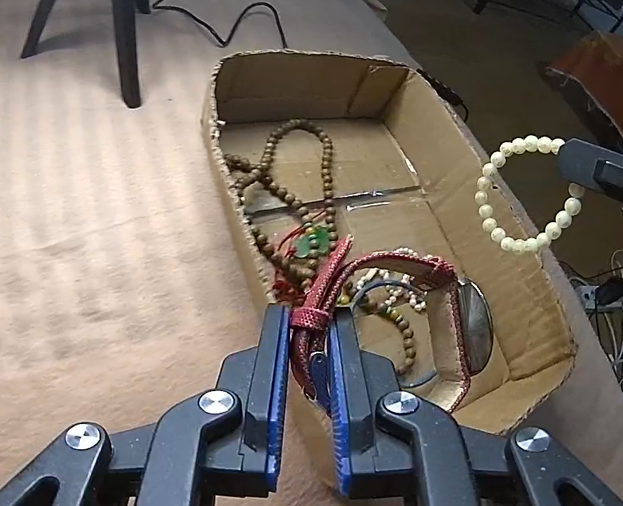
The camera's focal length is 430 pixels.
depth of the red-strapped watch located at column 444, row 321 Answer: 127 mm
depth of the open cardboard box located at column 549, row 321 Answer: 250 mm
depth of pixel column 492, row 385 Answer: 271 mm
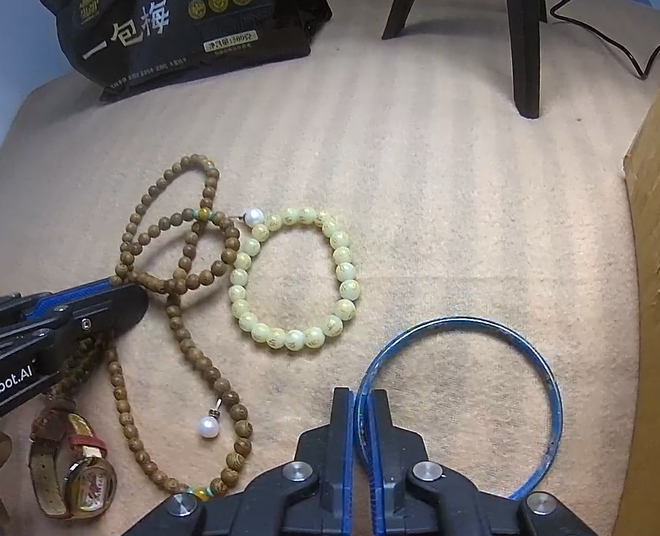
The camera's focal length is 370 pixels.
depth of pixel column 241, row 91 Answer: 230 mm
depth of the red-strap watch located at column 78, row 470 Answer: 117 mm
depth of the loose pearl drop located at column 209, row 427 Answer: 129 mm
